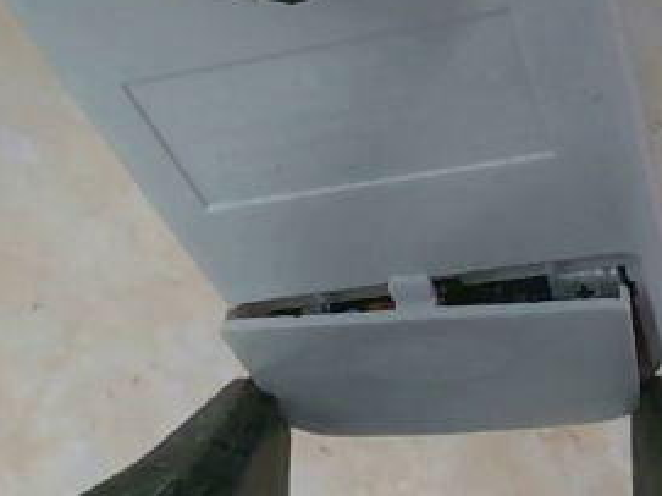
**Question:** Find the distance between the spot at (x=611, y=450) and the spot at (x=35, y=86).
1: 4.4 inches
2: 6.5 inches
**Answer:** 2

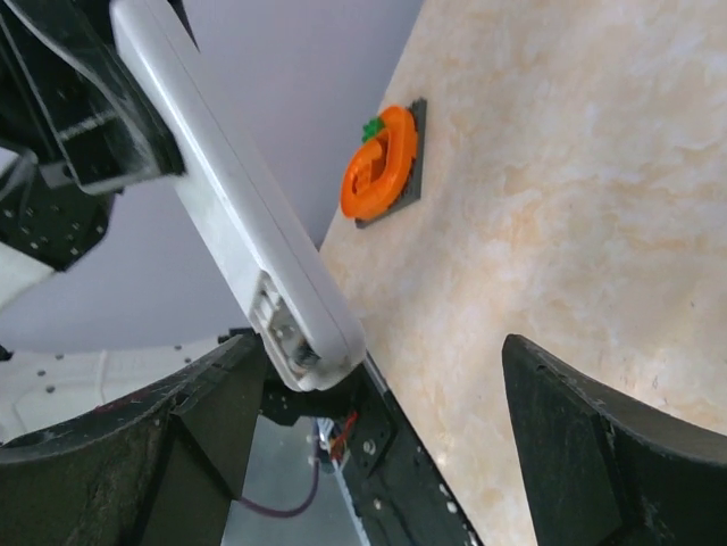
**Question:** Find the distance between the spot at (x=545, y=141) and the spot at (x=177, y=289).
1: 115.4 inches
2: 39.3 inches
3: 67.3 inches
4: 22.9 inches
**Answer:** 4

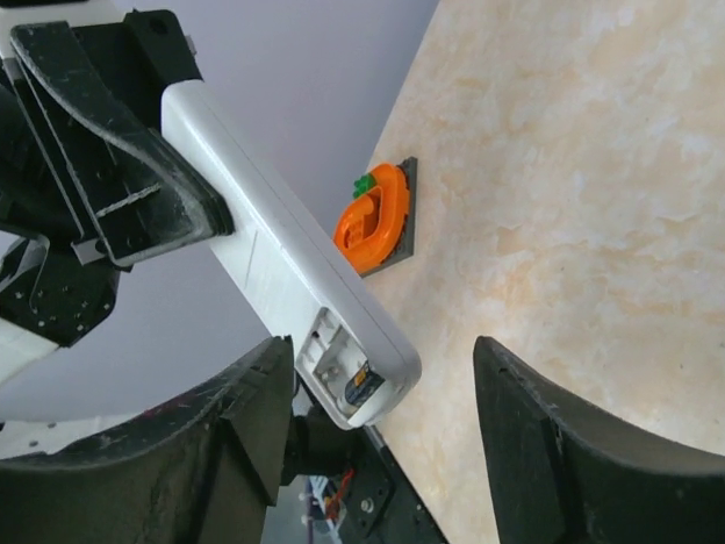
**Question:** Find the distance between the spot at (x=38, y=393) and the spot at (x=117, y=55).
1: 40.1 inches
2: 25.9 inches
**Answer:** 2

